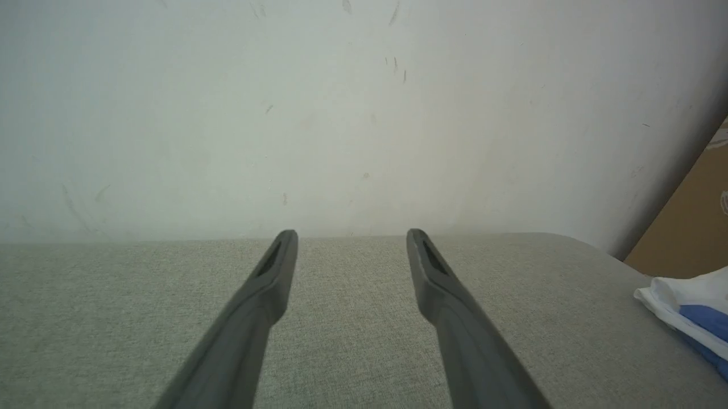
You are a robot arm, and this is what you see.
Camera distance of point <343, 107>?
36.8 cm.
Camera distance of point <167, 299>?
20.0 cm.
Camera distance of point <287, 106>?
34.5 cm.
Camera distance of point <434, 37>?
36.6 cm.
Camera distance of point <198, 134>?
32.7 cm.
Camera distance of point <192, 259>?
24.8 cm.
